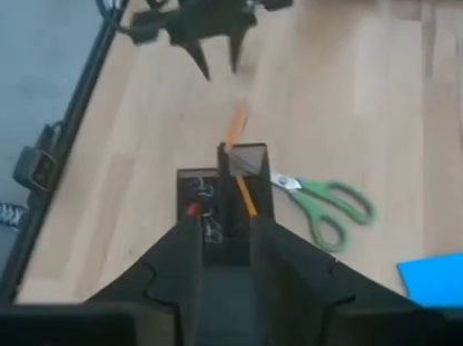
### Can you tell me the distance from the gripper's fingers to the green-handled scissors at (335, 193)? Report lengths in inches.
15.5 in

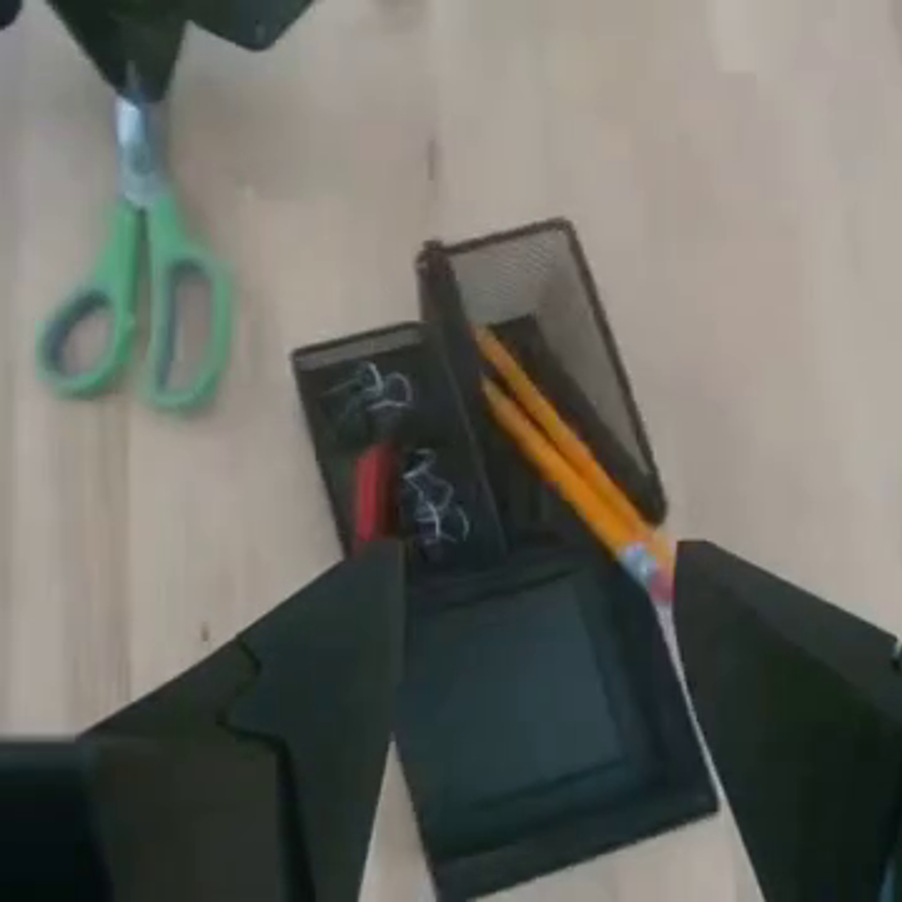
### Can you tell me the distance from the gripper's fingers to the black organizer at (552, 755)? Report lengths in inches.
9.5 in

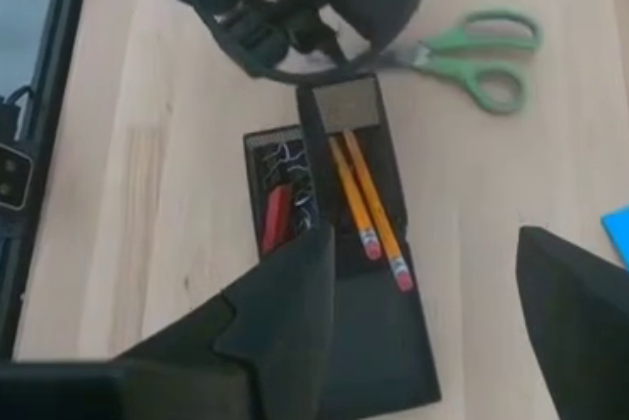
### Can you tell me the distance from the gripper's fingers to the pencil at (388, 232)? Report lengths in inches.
8.2 in

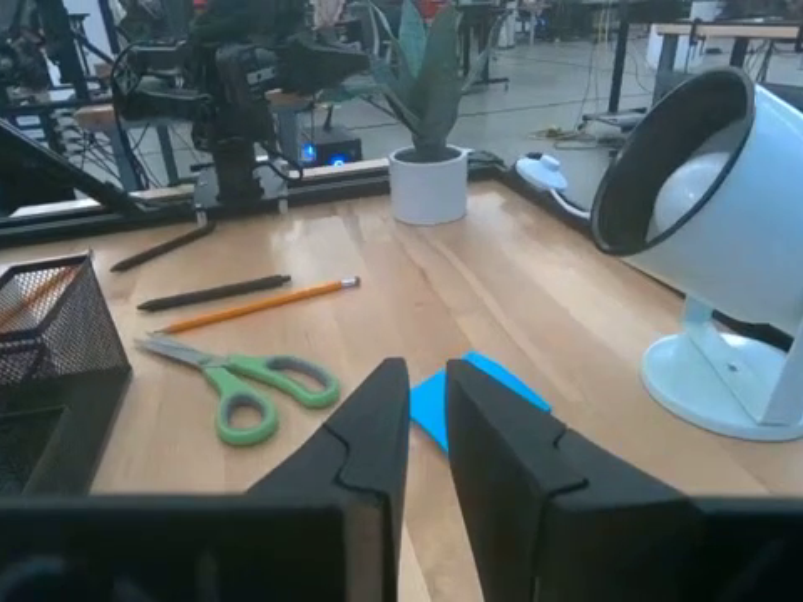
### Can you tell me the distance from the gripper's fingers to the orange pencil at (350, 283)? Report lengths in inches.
16.4 in

